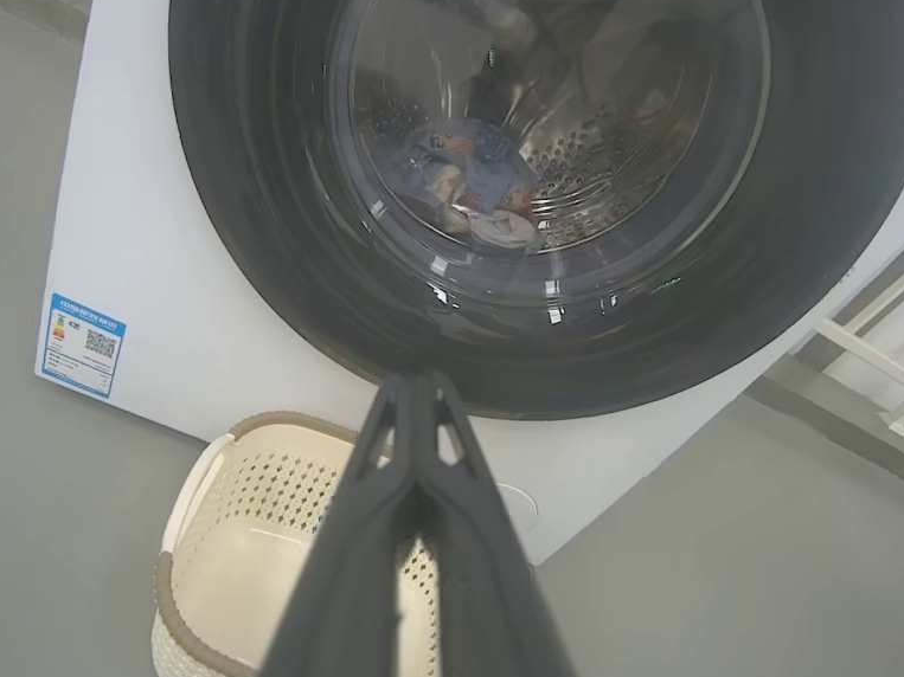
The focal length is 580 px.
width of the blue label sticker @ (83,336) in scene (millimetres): 67
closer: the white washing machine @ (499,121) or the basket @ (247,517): white washing machine
